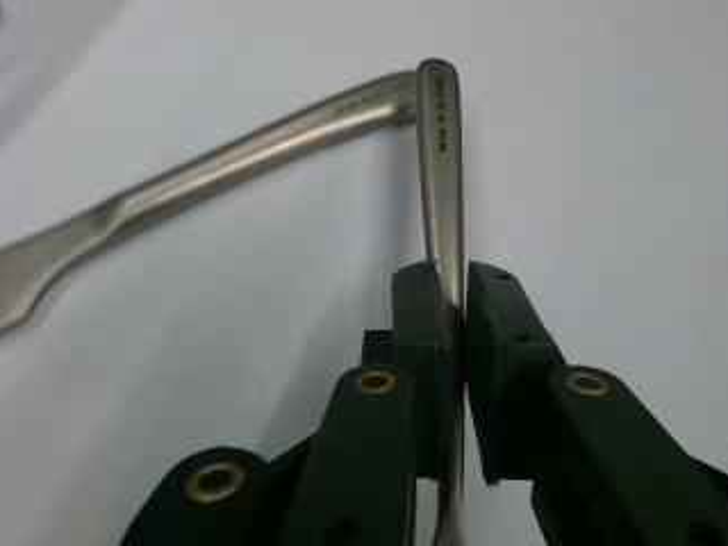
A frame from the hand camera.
How far from the camera would you say the steel table knife @ (153, 210) is? Round it.
14 cm
How far from the steel table knife @ (153, 210) is the brushed-steel utensil @ (440, 171)? Round it.
8 cm
Camera-to-brushed-steel utensil @ (440, 171) range? Round it.
13 cm
Less than 3 cm between the lens and the point at (169, 508)? Reply YES or NO.
NO
Distance of the point at (513, 458) from the lens? Round it.
8 cm
How distant is the point at (130, 96) from the point at (17, 210)? Round it.
5 cm
